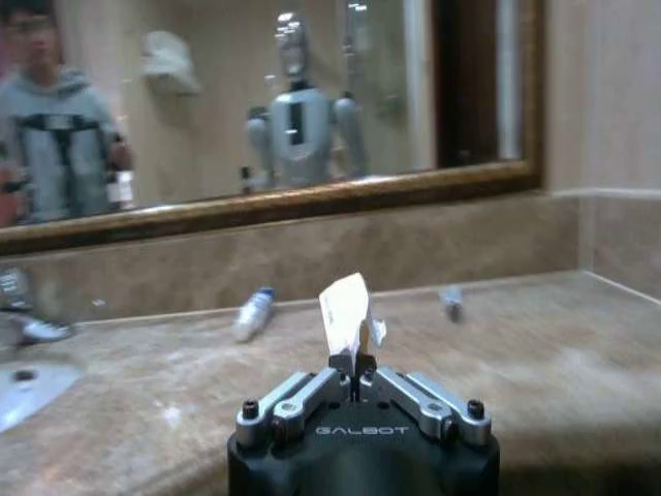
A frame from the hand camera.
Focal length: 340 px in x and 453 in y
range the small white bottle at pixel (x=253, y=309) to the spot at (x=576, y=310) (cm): 52.1
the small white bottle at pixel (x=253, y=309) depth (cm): 58.5
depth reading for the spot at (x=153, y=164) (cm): 249.8
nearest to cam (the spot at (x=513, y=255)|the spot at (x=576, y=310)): spot at (x=576, y=310)
